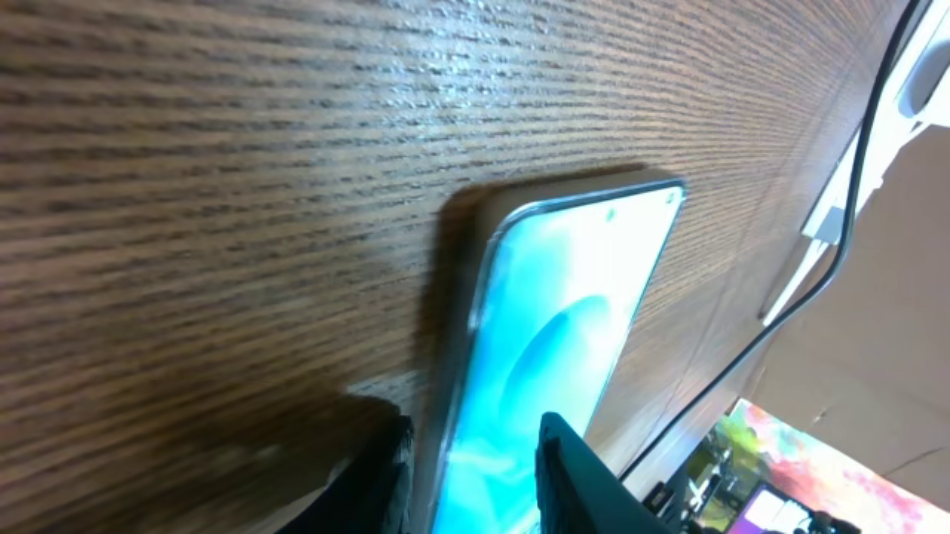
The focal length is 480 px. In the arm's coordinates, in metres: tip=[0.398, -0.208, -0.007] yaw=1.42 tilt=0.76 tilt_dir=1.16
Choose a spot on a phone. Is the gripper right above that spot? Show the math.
Phone: pixel (572, 235)
Going straight down, the gripper lands at: (460, 427)
Gap right in the picture ≈ 0.028 m
Gap up in the picture ≈ 0.034 m
Picture right, in the arm's axes = (cos(yaw), sin(yaw)) = (cos(1.42), sin(1.42)) = (0.150, 0.989)
Picture up, in the arm's axes = (-sin(yaw), cos(yaw)) = (-0.989, 0.150)
Move = gap right × picture right + gap up × picture up = 0.028 × (0.150, 0.989) + 0.034 × (-0.989, 0.150) = (-0.029, 0.033) m
Target = tip + move = (0.398, -0.208) + (-0.029, 0.033) = (0.369, -0.175) m
Distance to move = √((-0.029)² + 0.033²) = 0.044 m
Lined up (within 0.02 m)? 0.044 ≥ 0.02, so no
